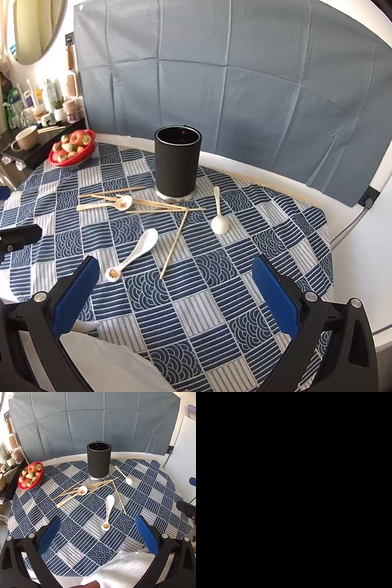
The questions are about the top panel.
Can you estimate how wide the black cylindrical holder near <177, 164> actually is? 9.9 centimeters
What's the camera depth reading for the beige mug near <25, 138>? 52.9 centimeters
How long is the black cylindrical holder near <177, 164>, measured along its longest visible side? 19.0 centimeters
How far apart are the black cylindrical holder near <177, 164> and the beige mug near <25, 138> in real space, point to point? 61.0 centimeters
Which is nearer to the camera, would you say: the black cylindrical holder near <177, 164> or the chopsticks near <143, 202>? the black cylindrical holder
